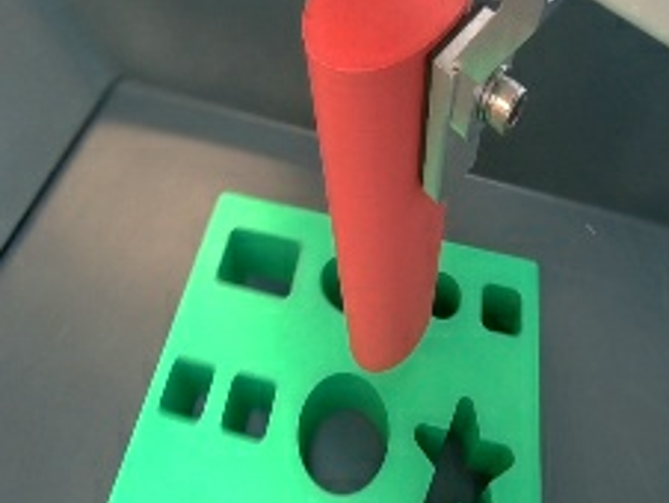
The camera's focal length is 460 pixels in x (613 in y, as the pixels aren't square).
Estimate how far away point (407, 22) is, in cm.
10.8
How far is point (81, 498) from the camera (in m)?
0.288
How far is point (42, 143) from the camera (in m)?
0.400
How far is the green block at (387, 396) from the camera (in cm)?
26.9
